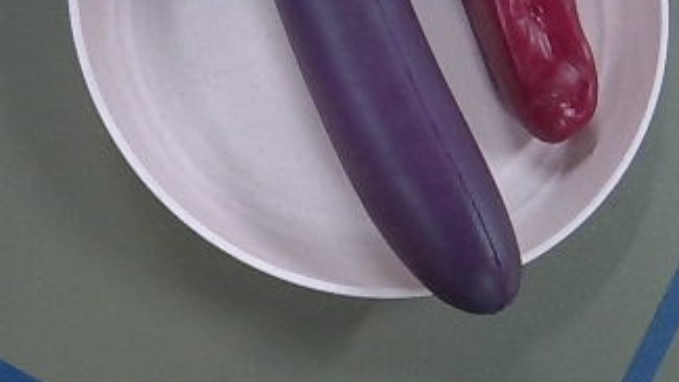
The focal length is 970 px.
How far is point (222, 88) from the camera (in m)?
0.324
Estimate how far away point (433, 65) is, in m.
0.291
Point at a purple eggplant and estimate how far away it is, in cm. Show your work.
Location: (397, 128)
Edges: (293, 48), (410, 1)
Apparent size = √((410 − 293)² + (48 − 1)²) = 126 px
Actual size ≈ 3.7 cm
Distance from the camera = focal length × actual size / apparent size = 970 × 3.7 / 126 = 28.5 cm
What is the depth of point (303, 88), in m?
0.327
